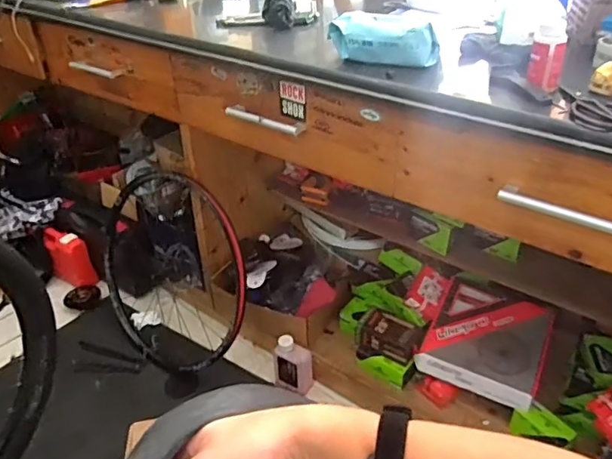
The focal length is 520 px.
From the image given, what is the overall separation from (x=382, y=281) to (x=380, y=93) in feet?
2.118

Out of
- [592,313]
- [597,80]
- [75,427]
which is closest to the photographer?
[597,80]

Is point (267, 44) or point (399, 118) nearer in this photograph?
point (399, 118)

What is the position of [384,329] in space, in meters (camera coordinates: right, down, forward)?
(0.190, 0.237, 1.246)

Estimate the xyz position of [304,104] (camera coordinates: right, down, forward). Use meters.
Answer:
(-0.003, -0.237, 0.960)

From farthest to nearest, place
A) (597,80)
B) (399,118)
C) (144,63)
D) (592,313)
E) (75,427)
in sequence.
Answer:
1. (75,427)
2. (144,63)
3. (592,313)
4. (399,118)
5. (597,80)

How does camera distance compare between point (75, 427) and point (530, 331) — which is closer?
point (530, 331)

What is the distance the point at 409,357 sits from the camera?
121.9cm

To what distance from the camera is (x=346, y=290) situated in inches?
56.82

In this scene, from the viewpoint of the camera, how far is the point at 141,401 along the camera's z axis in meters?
1.498

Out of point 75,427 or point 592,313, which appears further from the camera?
point 75,427

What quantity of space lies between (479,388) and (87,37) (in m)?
1.317

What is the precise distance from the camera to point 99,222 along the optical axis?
1.750m

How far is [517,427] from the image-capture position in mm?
1132

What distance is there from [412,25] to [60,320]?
1421mm

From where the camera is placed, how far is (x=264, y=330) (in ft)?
4.694

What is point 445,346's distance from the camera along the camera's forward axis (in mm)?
1160

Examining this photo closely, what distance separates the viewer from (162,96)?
126.0 cm

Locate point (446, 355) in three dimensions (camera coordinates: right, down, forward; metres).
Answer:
(0.314, 0.280, 1.159)

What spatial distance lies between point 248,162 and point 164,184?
0.297 m

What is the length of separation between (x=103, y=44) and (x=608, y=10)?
117.4cm

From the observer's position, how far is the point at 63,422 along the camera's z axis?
143.8 cm

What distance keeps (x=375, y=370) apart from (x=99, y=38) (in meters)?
1.106
